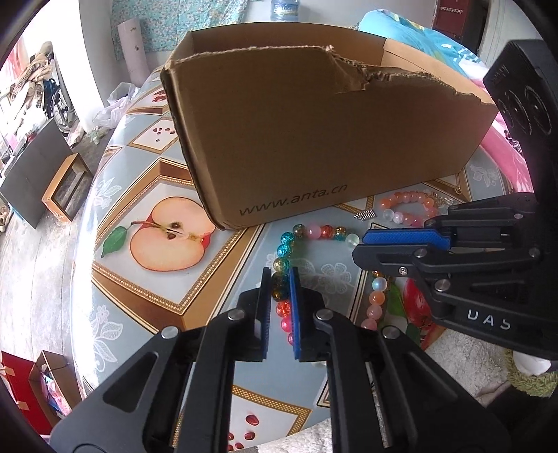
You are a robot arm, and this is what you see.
**What's the depth of pixel x=379, y=275 in this frame (centimetres)?**
13.2cm

**i need the depth for pixel x=363, y=130
Report lengths in centimetres.**
10.2cm

**How distant is pixel x=178, y=252 from pixel x=390, y=237 (centimetres)?**
13.7cm

